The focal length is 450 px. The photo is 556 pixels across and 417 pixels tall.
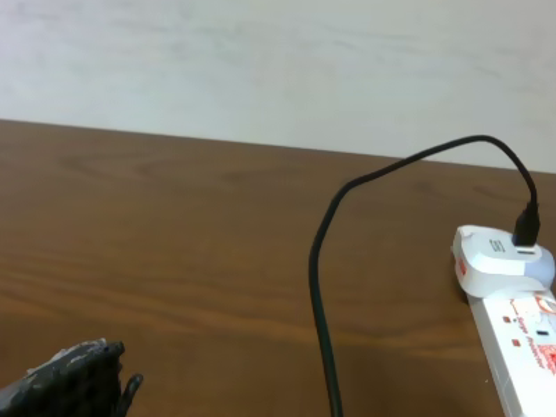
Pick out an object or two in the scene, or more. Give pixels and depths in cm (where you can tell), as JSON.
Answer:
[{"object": "cable", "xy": [314, 274]}, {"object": "socket", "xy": [527, 357], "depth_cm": 27.7}]

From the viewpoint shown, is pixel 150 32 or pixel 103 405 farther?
pixel 150 32

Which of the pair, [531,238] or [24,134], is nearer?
[531,238]

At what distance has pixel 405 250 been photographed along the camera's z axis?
1.376 ft

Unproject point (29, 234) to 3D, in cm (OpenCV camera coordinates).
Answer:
(-22.3, 2.4, 44.0)

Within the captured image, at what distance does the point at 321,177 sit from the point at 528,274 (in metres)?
0.29

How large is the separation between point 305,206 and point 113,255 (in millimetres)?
194

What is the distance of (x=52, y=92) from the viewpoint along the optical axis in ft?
2.11

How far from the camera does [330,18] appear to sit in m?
0.55

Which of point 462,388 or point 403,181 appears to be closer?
point 462,388

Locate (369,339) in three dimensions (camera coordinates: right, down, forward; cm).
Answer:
(6.7, 9.7, 32.4)

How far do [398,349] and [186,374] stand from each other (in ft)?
0.48

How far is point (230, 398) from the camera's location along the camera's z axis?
0.28 m

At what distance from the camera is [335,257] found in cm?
41.1

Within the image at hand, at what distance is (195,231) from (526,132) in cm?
44.5

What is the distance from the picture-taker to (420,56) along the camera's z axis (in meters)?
0.55

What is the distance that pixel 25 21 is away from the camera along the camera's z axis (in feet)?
1.98

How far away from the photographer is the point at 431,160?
0.60 meters
